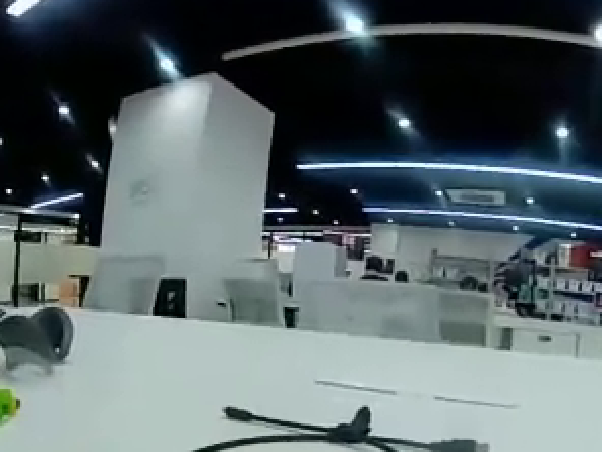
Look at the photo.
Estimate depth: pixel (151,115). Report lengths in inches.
The camera is separated from pixel (151,115) by 129.2in.
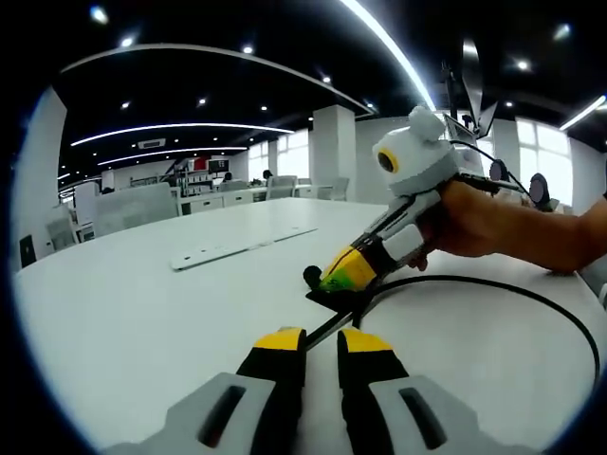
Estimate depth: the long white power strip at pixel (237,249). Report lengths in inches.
The camera is separated from the long white power strip at pixel (237,249) by 11.5in.
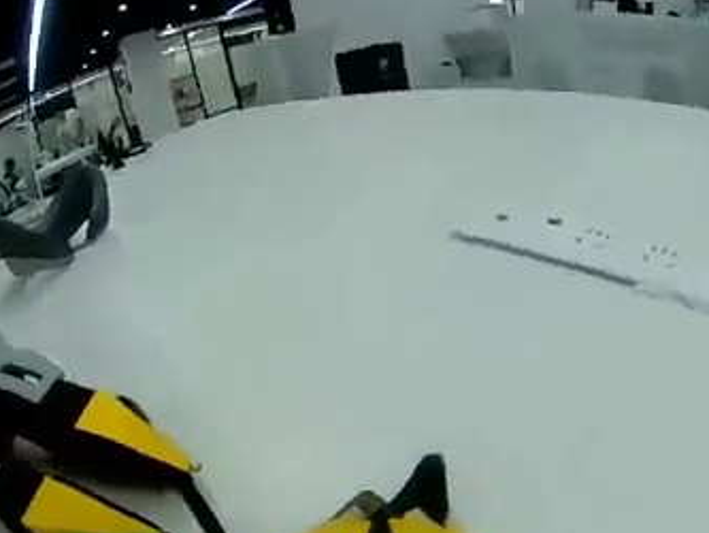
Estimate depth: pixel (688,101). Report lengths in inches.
The camera is separated from pixel (688,101) by 24.5in.
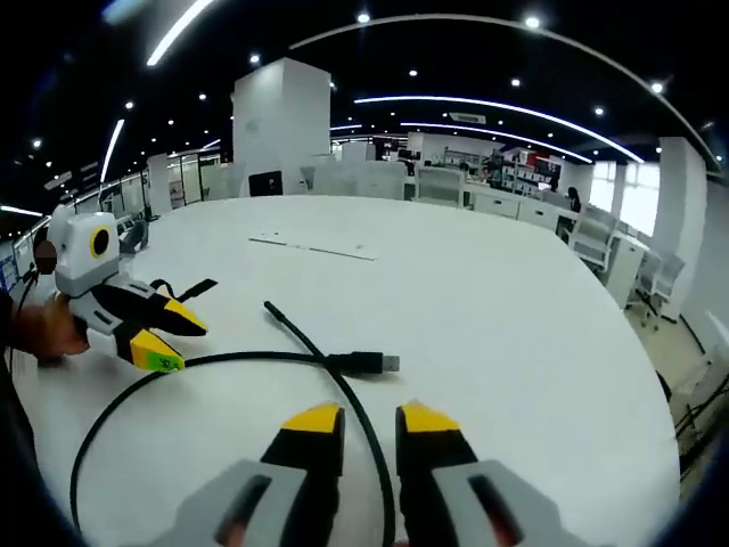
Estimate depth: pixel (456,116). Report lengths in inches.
The camera is separated from pixel (456,116) by 170.5in.
